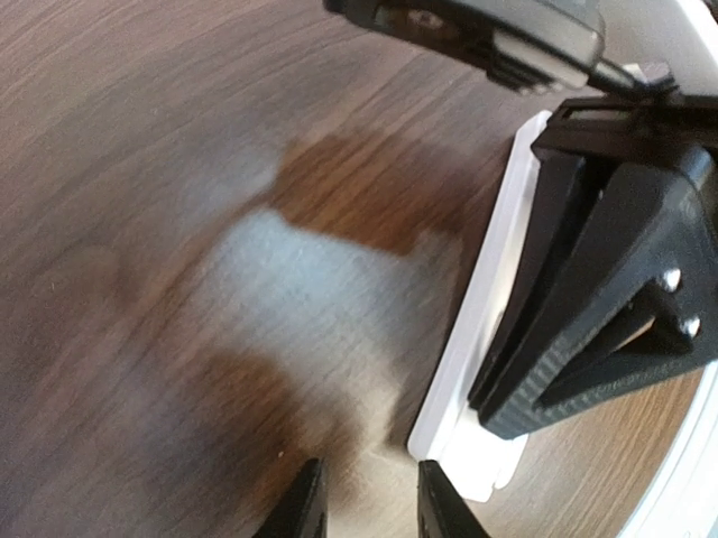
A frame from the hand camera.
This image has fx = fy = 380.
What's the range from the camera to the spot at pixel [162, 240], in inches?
About 4.5 inches.

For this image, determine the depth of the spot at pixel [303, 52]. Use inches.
About 5.4 inches.

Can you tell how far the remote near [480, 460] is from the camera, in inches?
About 4.3 inches.

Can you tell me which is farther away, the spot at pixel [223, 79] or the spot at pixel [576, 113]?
The spot at pixel [223, 79].

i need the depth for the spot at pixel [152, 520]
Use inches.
About 3.9 inches.

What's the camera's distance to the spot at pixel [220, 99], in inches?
About 4.9 inches.

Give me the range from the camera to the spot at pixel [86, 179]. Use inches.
About 4.3 inches.

